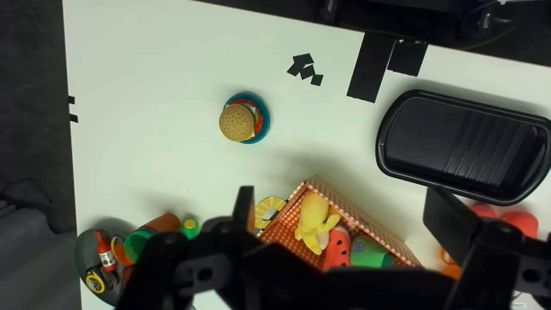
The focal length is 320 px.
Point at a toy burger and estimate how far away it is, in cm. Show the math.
Position in the image: (243, 116)
Edges: (222, 112), (269, 124)
Apparent span = √((269 - 222)² + (124 - 112)²) = 49 px
Physical span ≈ 9.3 cm
Distance from the camera = focal length × physical span / apparent span = 320 × 9.3 / 49 = 60.7 cm
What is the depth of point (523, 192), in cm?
50.8
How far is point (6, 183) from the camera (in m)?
2.078
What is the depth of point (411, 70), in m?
0.521
